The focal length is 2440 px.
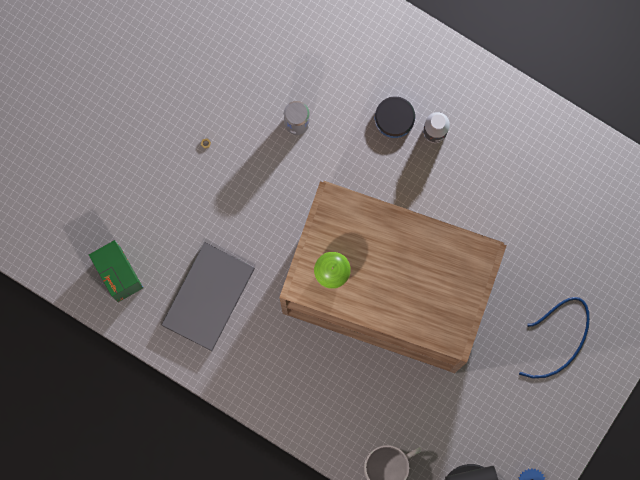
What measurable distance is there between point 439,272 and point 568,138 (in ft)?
2.017

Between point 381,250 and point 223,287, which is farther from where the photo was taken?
point 223,287

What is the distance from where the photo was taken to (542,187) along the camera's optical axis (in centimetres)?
514.8

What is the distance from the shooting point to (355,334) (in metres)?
5.104

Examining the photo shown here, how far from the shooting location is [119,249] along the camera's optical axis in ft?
16.331

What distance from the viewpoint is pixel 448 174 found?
5.151 m

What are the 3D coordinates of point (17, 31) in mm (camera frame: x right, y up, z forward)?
(-642, 443, 5182)

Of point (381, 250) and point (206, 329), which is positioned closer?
point (381, 250)

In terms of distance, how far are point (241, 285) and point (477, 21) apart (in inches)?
51.99

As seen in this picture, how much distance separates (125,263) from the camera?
16.321 feet

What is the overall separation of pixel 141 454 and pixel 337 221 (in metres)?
1.484

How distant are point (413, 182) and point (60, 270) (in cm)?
76.5

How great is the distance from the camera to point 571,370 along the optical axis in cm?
510.8

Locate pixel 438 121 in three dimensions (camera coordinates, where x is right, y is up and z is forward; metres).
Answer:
(0.244, 0.244, 5.025)

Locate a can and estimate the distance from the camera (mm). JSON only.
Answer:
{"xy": [296, 117], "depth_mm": 5028}

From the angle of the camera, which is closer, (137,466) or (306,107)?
(306,107)

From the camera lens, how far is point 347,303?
469.0cm

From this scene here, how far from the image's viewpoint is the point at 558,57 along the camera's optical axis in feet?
20.013
